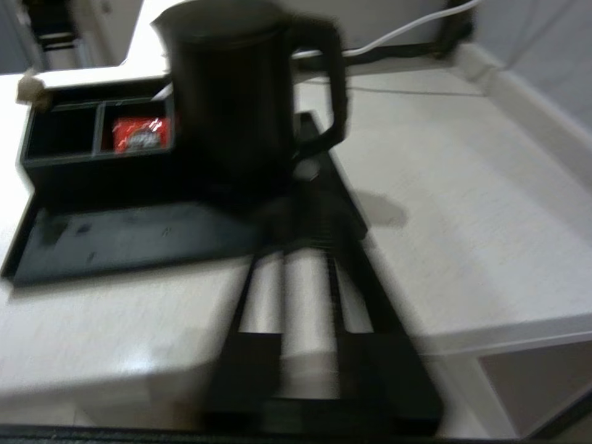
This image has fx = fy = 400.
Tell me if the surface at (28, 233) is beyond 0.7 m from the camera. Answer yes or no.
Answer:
no
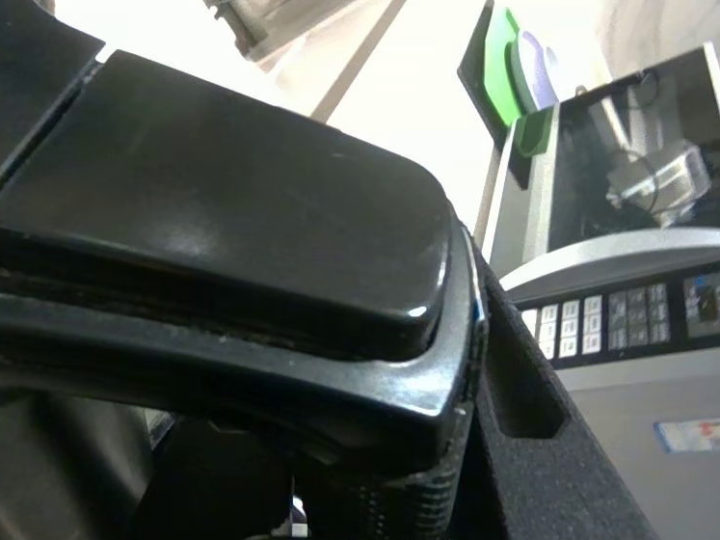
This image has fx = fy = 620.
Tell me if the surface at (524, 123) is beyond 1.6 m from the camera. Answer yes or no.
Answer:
no
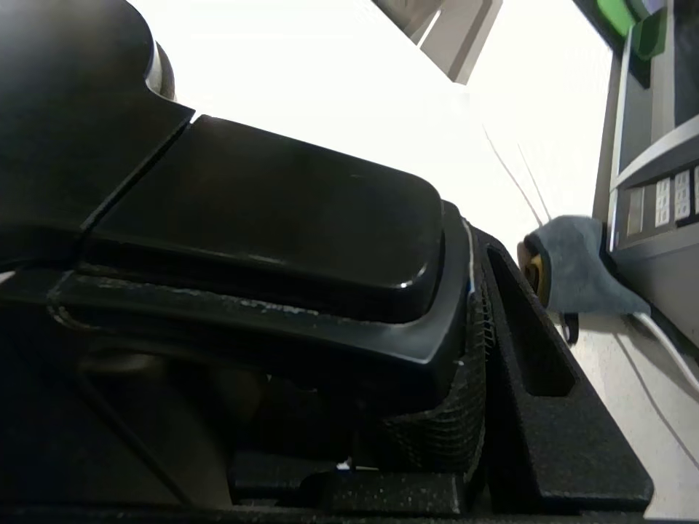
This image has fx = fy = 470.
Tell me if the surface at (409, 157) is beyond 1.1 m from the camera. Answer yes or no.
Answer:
no
